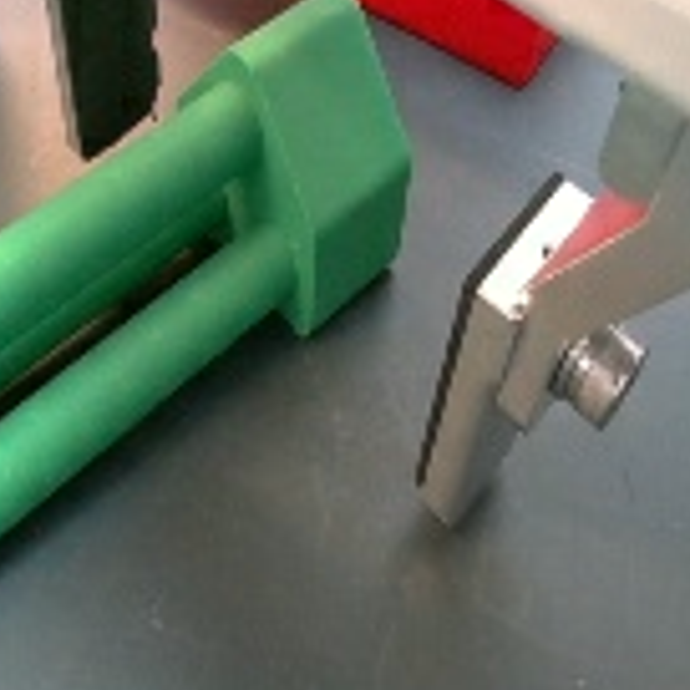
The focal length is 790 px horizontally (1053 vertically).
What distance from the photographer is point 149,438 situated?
0.446ft

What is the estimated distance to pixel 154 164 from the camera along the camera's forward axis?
0.13m

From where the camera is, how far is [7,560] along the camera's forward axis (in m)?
0.12

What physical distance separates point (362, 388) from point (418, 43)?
3.55 inches

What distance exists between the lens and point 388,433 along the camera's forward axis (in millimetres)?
143

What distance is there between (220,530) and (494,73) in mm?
120

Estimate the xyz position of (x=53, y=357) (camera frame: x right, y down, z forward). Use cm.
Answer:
(-5.4, 0.2, 14.1)

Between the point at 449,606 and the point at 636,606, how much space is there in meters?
0.03

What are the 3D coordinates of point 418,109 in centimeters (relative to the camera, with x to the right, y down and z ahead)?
(1.7, -4.2, 19.5)

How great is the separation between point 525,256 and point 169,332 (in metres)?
0.06

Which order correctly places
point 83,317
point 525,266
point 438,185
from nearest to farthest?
point 525,266
point 83,317
point 438,185

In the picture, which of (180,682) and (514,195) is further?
(514,195)

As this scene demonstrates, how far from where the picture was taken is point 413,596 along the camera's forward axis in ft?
0.41

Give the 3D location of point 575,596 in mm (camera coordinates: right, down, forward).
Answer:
(36, 30, 131)

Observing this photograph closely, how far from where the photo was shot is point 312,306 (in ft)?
0.48

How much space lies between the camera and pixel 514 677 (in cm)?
12.2

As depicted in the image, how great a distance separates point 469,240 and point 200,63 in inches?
2.95

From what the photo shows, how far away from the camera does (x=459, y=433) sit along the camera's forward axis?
4.89 inches

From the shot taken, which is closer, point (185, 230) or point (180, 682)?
point (180, 682)

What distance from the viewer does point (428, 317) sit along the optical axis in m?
0.16

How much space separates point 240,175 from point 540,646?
0.08 m

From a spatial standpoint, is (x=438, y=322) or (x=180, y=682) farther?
(x=438, y=322)

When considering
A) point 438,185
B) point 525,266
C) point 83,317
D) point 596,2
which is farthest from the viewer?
point 438,185
